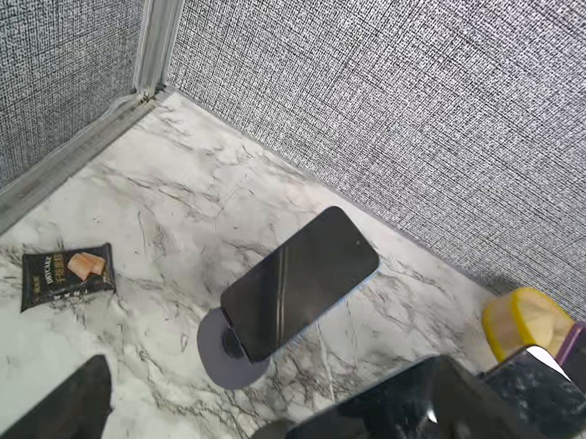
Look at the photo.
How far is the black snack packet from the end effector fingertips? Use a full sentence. Right now, the black snack packet is 27.9 centimeters from the gripper tips.
